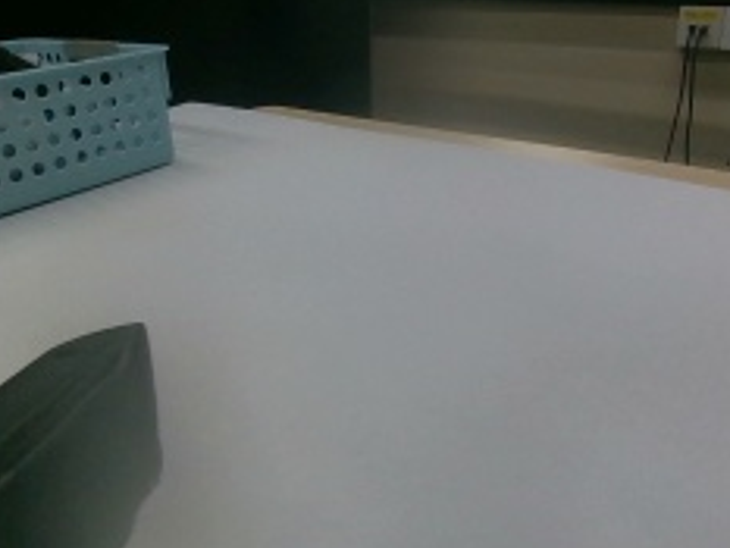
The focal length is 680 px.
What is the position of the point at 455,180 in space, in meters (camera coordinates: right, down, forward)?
(0.062, -0.063, 0.458)

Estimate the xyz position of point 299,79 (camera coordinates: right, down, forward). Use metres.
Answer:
(-0.120, -0.362, 1.301)

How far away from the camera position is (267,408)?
9.68 inches

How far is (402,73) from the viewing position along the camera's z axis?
1.78 metres

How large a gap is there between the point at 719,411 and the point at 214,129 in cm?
50.0

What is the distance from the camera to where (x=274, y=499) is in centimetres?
20.5

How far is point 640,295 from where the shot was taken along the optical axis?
0.975ft

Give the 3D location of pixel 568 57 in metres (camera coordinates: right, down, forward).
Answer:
(0.459, -0.486, 1.520)

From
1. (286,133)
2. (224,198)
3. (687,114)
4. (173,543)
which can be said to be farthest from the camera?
(687,114)

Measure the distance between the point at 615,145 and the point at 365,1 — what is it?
2.119 feet

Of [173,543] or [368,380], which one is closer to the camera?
[173,543]

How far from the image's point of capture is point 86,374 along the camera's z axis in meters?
0.07

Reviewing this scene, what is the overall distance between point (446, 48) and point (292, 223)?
1.40m

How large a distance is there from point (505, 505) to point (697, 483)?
0.06 metres

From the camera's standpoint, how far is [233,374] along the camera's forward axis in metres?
0.27

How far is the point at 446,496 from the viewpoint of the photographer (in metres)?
0.20

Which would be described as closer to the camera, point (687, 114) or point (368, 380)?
point (368, 380)

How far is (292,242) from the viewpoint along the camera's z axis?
381 millimetres

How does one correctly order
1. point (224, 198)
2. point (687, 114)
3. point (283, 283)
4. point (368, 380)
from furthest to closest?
point (687, 114), point (224, 198), point (283, 283), point (368, 380)

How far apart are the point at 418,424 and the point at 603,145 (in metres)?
1.48

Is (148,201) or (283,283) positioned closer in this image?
(283,283)

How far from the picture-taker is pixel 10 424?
0.07 m

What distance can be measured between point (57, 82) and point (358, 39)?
3.391 feet
